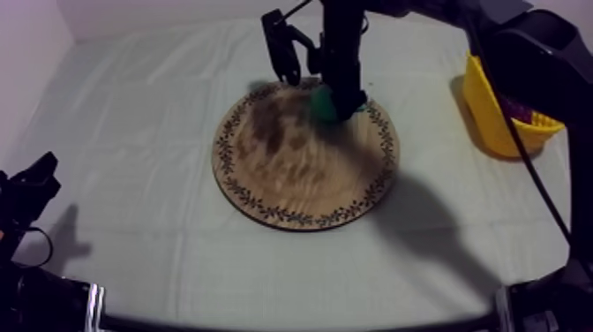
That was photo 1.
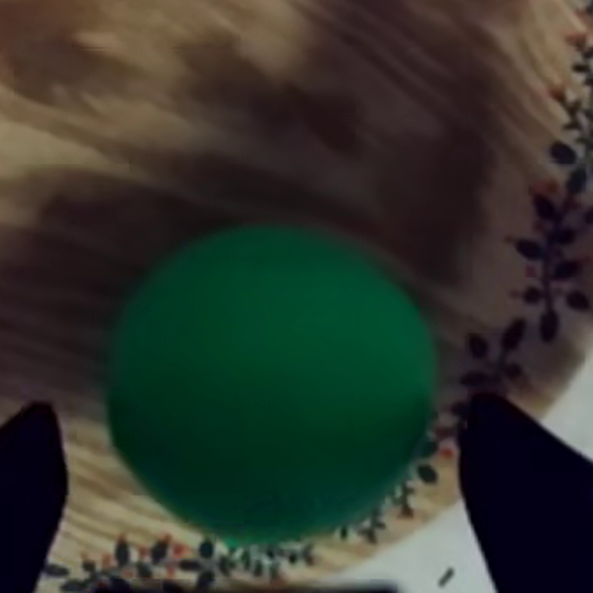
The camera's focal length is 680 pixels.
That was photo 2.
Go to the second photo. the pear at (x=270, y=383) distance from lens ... 11.0 centimetres.
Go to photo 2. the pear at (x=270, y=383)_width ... 6.0 centimetres.
